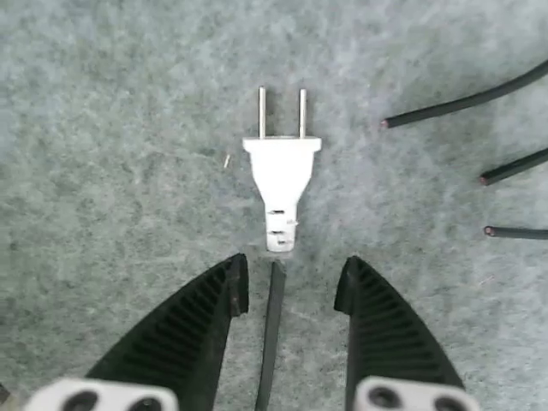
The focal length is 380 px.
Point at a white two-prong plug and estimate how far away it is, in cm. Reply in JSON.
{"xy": [282, 158], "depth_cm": 12.6}
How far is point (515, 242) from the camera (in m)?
0.169
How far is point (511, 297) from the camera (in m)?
0.181
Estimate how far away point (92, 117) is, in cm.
12.2
